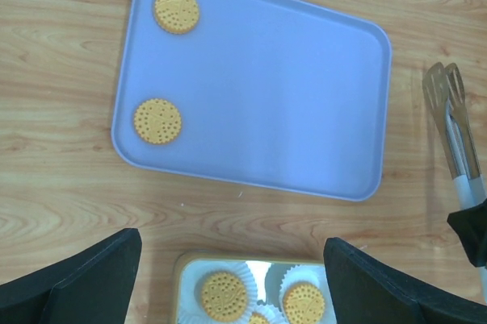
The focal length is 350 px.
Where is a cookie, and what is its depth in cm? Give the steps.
Location: (223, 296)
Edge pixels: (223, 271), (223, 322)
Span in the image = 322 - 271 = 51 px
Real span ≈ 5.0 cm
Distance = focal length * real span / span in the image = 350 * 5.0 / 51 = 34.3 cm
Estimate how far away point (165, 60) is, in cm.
36.9
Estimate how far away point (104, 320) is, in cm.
11.2
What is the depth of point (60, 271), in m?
0.096
